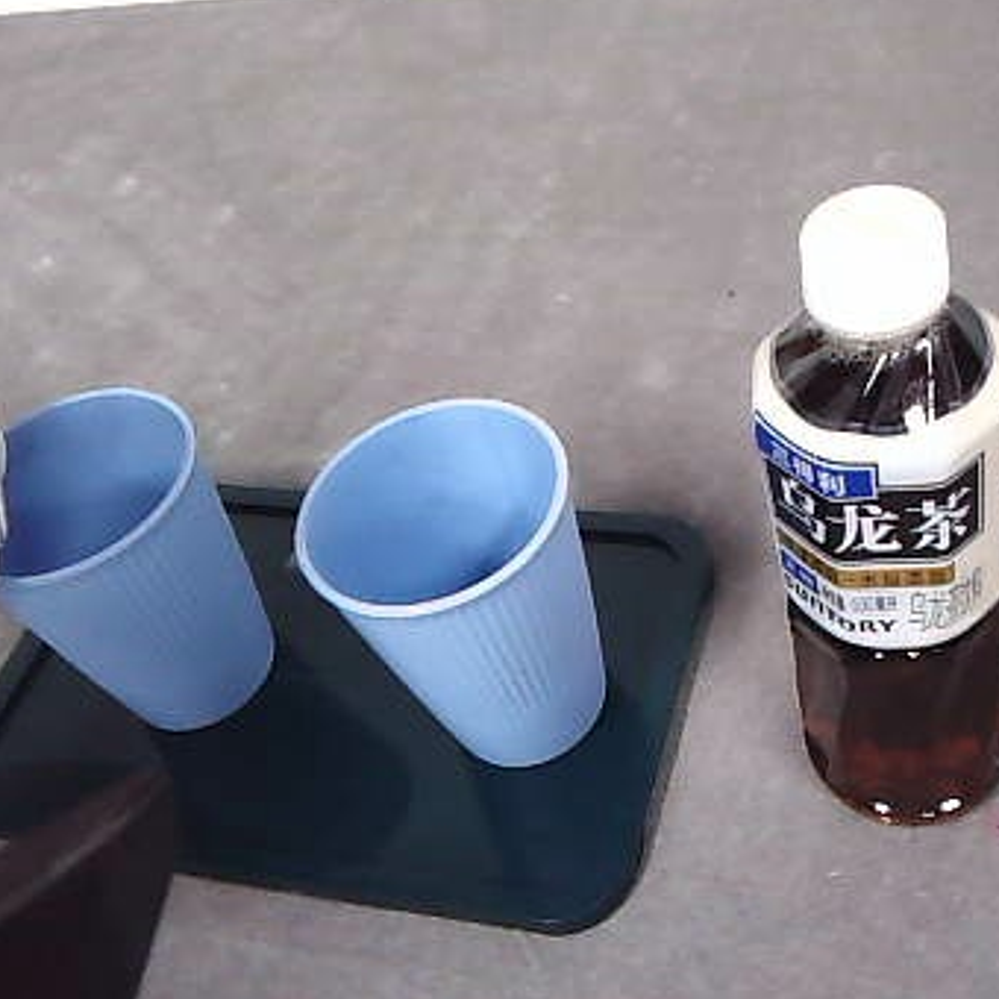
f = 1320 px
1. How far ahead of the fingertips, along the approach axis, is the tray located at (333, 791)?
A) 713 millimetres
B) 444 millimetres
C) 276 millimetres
C
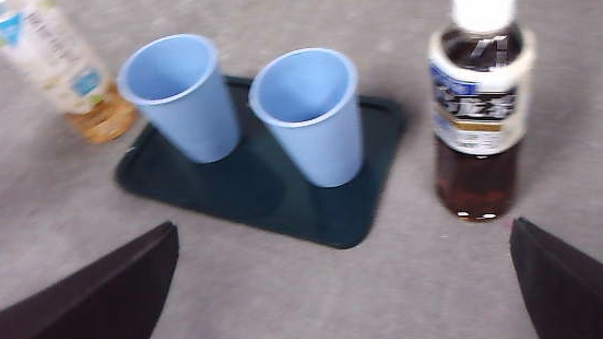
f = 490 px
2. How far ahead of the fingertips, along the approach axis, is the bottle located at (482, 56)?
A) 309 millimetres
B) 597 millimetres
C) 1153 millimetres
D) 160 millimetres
D
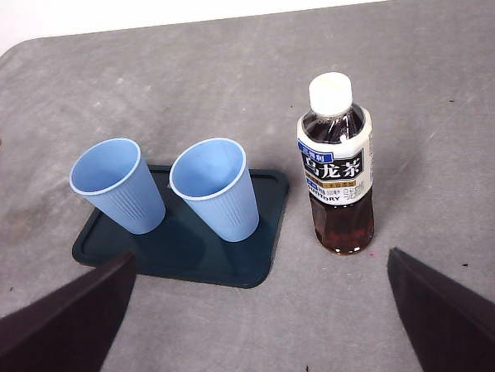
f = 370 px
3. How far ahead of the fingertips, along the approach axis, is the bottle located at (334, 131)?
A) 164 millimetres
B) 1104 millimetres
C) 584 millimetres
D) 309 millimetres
A
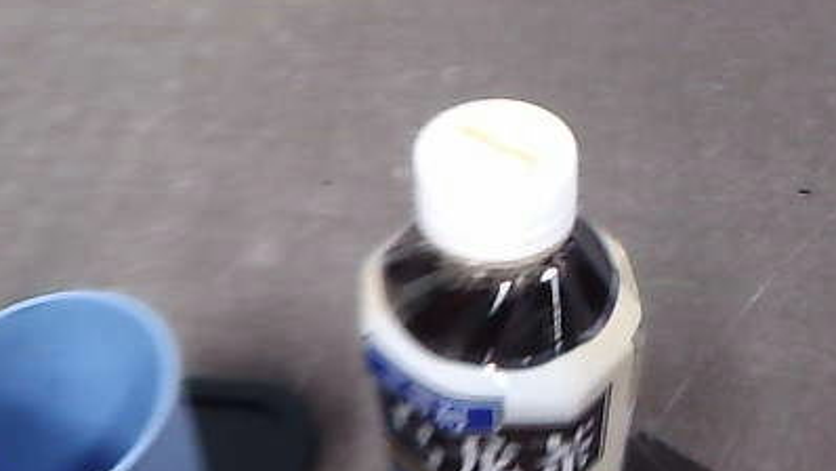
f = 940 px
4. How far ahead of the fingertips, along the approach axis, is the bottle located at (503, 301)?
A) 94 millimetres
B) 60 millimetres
B
